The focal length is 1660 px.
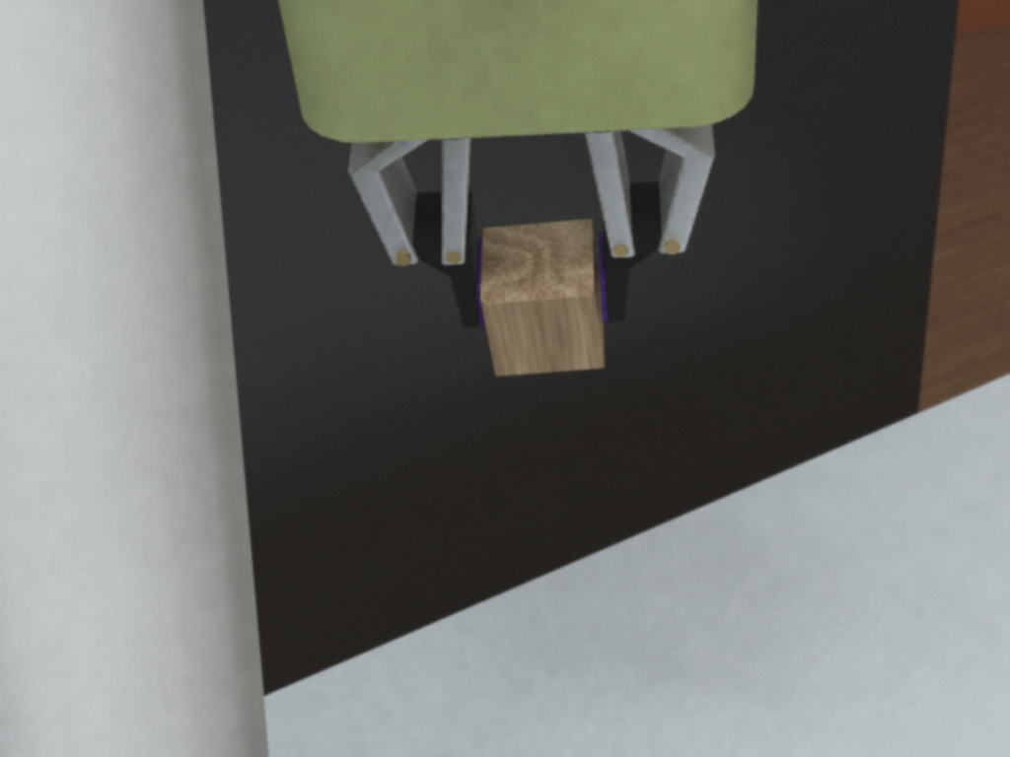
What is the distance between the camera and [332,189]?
79.3cm

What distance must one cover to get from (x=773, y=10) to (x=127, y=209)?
29.44 inches

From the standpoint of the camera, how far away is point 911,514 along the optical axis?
2.802 ft

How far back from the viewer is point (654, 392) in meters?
0.97

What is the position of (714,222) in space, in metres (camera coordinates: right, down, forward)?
(0.119, -0.089, 0.947)

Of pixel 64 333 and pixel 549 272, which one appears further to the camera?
pixel 549 272

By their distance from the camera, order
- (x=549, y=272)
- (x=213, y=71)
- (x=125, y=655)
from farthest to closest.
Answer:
1. (x=213, y=71)
2. (x=549, y=272)
3. (x=125, y=655)

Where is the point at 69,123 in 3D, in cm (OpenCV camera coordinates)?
(-5.3, -3.1, 20.3)

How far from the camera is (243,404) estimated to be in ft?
2.66

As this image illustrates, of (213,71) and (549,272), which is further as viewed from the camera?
(213,71)

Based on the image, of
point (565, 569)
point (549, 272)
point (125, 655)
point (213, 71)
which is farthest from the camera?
point (565, 569)

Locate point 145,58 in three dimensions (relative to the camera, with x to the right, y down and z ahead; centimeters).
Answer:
(-4.4, -4.0, 20.6)

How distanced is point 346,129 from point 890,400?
28.64 inches

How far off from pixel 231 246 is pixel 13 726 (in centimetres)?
54.6

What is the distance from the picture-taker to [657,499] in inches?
39.84

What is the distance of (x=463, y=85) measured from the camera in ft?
1.43

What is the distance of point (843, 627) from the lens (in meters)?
0.77

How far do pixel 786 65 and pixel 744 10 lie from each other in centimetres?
52.3

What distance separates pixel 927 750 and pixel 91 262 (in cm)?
56.7

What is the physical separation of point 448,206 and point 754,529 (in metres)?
0.41

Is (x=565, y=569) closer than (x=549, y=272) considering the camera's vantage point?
No

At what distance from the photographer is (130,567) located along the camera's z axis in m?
0.23

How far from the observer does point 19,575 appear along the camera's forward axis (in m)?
0.23
